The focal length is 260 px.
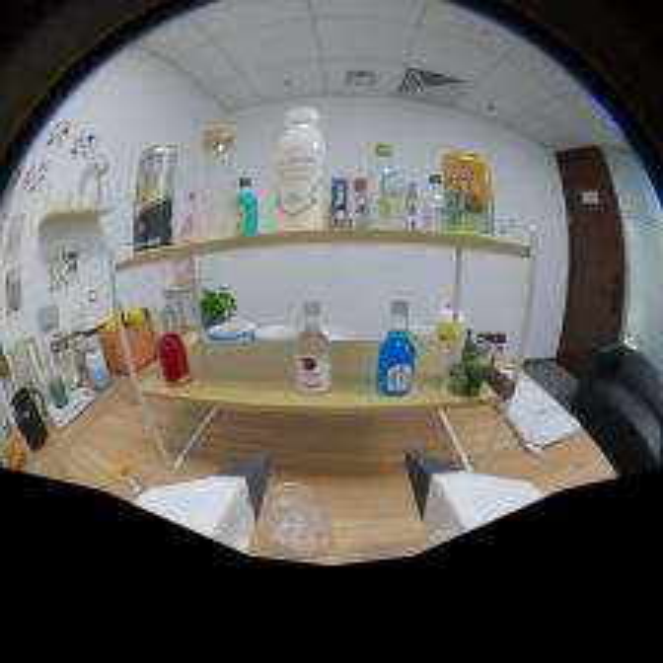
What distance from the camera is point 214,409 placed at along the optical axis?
0.50 m

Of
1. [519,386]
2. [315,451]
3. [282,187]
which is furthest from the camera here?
[519,386]

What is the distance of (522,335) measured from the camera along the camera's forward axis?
22.1 centimetres

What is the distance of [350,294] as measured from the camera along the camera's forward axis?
2.07m

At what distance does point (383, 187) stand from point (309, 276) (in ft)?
6.14

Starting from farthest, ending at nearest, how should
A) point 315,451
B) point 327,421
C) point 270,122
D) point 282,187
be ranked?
point 270,122, point 327,421, point 315,451, point 282,187

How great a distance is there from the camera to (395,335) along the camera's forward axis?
10.30 inches

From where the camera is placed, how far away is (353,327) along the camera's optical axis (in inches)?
84.70

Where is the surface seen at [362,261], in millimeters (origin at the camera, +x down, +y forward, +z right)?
(-566, 1988, 245)

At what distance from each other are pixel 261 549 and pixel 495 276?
245.2 cm

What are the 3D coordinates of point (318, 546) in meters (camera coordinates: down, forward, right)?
(0.233, 0.210, -0.015)

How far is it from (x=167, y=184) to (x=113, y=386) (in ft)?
2.17

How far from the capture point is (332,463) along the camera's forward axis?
372 millimetres

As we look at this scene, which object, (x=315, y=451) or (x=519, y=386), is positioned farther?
(x=519, y=386)

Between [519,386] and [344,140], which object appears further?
[344,140]

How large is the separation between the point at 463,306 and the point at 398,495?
209.1 centimetres

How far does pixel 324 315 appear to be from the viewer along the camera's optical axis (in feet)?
6.99

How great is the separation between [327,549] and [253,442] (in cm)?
24.6

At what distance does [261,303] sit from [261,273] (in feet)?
0.83

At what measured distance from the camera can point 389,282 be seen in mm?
2025

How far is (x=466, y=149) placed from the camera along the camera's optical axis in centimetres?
161.2

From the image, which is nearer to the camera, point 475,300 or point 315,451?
point 315,451

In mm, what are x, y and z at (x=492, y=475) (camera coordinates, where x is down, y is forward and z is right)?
(224, 301, 254)
